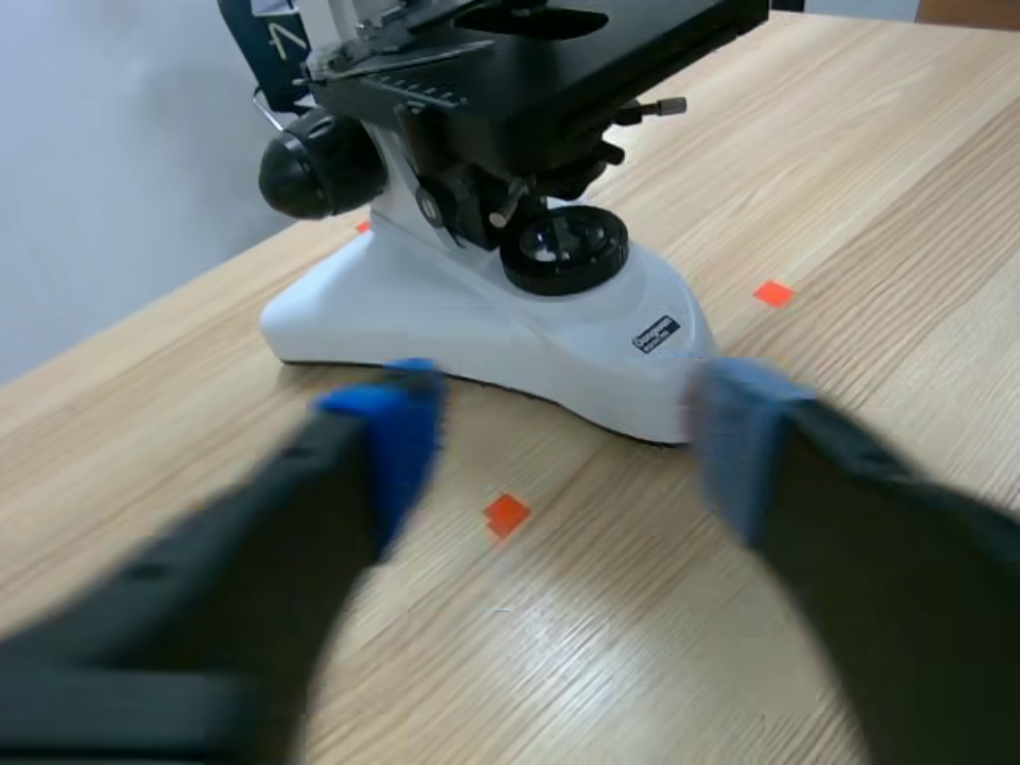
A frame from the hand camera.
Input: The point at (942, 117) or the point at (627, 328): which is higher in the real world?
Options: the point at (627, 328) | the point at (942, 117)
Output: the point at (627, 328)
